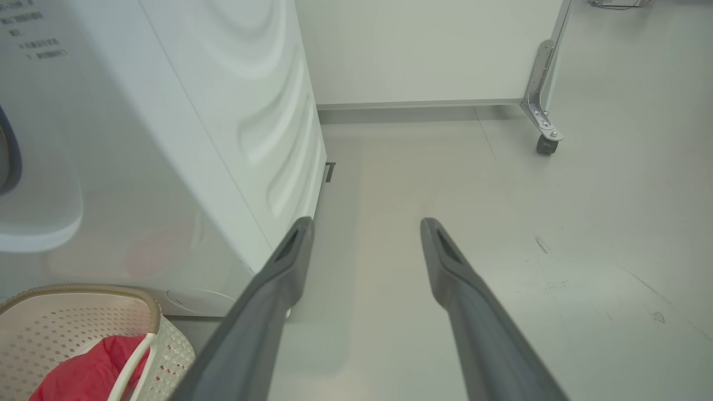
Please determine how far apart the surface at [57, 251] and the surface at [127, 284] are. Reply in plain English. It's about 9.3 centimeters.
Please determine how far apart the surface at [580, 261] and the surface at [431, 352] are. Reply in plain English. It's about 35.8 centimeters.
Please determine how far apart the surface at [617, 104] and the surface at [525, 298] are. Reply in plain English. It's about 90.5 centimeters.
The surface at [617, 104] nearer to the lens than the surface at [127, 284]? no
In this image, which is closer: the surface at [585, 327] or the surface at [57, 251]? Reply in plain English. The nearer one is the surface at [57, 251].
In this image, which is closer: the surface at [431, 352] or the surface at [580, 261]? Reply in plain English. The surface at [431, 352] is nearer the lens.
